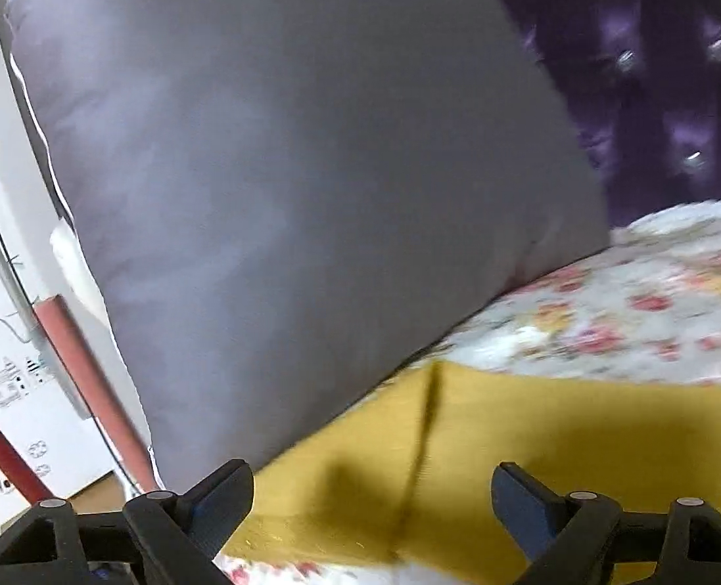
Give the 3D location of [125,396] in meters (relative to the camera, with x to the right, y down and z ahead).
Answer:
(-0.256, 0.106, 0.482)

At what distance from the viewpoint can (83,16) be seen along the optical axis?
0.750 ft

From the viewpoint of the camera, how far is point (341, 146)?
239 millimetres

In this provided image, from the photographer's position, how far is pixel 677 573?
0.185ft

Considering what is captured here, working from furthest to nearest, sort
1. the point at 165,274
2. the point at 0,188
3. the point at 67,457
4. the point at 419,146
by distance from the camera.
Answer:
the point at 67,457 > the point at 0,188 > the point at 419,146 > the point at 165,274

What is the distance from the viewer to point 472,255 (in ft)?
0.865

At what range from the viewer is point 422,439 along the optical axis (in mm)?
193

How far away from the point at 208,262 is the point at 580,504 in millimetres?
185

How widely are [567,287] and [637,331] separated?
5.9cm

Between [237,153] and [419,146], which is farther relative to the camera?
[419,146]

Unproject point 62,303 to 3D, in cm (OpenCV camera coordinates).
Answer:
(-31.6, 0.2, 45.3)

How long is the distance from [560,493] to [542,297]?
14.1cm

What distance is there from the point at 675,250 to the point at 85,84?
394mm

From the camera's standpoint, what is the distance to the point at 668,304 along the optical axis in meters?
0.241

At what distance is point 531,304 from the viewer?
0.271m

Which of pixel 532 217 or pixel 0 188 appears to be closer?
pixel 532 217

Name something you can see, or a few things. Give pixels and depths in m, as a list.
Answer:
- grey pillow (280, 182): 0.228 m

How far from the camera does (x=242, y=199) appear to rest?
0.224 metres
